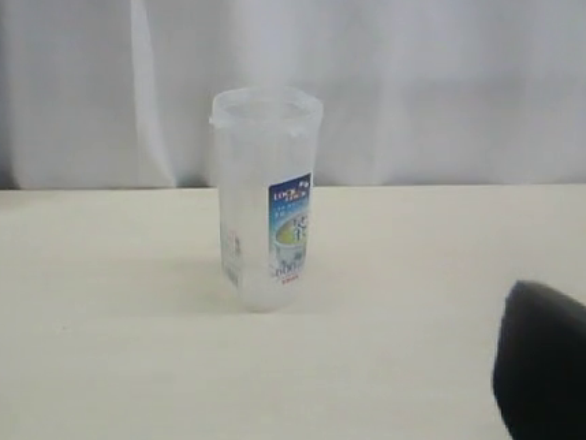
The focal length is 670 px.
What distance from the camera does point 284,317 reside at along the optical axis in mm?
545

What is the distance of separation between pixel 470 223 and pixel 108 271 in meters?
0.36

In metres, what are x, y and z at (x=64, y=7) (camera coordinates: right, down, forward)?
(-0.215, -0.200, 0.611)

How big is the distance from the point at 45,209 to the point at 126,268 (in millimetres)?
149

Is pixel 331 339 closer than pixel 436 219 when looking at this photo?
Yes

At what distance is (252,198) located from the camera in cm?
49.3

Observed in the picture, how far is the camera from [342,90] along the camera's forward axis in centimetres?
69.6

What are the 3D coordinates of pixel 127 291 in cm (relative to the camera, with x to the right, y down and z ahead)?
(-14.0, 6.1, 56.6)

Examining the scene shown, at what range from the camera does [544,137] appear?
751 mm

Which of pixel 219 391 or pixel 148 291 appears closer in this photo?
pixel 219 391

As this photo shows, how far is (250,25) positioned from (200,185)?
0.628 ft

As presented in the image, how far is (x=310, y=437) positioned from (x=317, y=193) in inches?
13.28

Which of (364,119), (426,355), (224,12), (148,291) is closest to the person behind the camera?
(426,355)

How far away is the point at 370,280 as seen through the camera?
0.59 m

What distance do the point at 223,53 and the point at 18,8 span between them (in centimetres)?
19.9

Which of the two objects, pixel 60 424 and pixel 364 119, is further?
pixel 364 119

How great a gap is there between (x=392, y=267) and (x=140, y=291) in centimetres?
22.4

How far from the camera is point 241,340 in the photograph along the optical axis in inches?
20.39

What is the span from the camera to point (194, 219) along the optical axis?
2.214 ft

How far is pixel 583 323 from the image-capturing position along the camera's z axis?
0.09 meters

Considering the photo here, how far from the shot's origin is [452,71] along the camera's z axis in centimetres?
70.0

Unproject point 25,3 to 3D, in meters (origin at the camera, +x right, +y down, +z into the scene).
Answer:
(-0.252, -0.204, 0.607)

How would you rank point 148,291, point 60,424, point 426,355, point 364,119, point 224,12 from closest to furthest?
1. point 60,424
2. point 426,355
3. point 148,291
4. point 224,12
5. point 364,119
